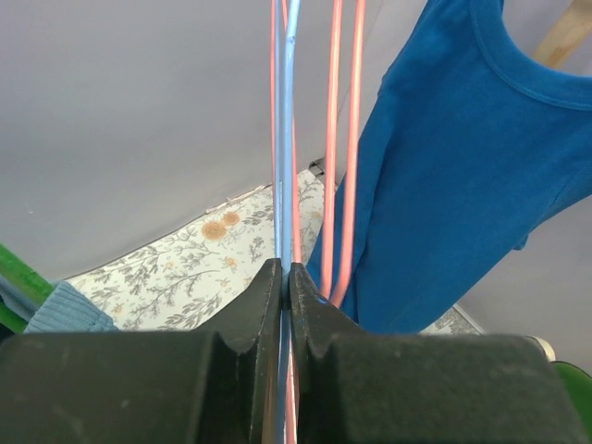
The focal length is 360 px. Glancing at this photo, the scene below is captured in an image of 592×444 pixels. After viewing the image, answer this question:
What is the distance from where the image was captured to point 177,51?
16.27 inches

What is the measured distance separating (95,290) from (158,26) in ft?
1.180

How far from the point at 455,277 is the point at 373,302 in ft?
0.462

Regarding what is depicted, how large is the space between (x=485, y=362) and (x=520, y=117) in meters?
0.349

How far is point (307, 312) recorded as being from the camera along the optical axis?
0.091 m

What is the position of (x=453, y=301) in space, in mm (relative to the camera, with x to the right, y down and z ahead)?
(177, 81, 387)

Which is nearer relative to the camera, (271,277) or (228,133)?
(271,277)

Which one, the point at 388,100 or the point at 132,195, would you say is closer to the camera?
the point at 388,100

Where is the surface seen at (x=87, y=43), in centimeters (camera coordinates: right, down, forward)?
(-19.4, -17.5, 34.5)

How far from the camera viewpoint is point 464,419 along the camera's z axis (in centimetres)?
2.9

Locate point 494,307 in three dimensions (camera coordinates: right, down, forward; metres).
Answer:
(0.349, 0.139, 0.609)

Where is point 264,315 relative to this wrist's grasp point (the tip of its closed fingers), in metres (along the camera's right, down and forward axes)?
(-0.005, 0.004, -0.062)

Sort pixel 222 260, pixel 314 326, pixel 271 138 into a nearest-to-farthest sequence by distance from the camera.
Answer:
1. pixel 314 326
2. pixel 222 260
3. pixel 271 138

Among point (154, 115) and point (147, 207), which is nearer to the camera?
point (154, 115)

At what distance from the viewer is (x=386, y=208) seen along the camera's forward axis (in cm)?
46.8

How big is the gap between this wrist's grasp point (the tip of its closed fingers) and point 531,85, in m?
0.286

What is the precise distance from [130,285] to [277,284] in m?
0.474

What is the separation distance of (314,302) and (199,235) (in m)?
0.533

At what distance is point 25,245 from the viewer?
17.67 inches

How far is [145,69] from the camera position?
1.323 feet

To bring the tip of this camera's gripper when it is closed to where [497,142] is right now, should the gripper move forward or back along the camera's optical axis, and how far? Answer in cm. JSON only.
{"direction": "forward", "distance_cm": 18.1}

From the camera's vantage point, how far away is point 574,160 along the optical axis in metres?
0.280

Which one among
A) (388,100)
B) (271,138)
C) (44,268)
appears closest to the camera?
(388,100)

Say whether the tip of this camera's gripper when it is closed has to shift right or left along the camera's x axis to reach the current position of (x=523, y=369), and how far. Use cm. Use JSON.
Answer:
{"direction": "right", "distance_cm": 2.2}

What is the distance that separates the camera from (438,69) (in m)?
0.362

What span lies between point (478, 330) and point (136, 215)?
589 mm

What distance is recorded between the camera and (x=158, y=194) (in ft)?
1.804
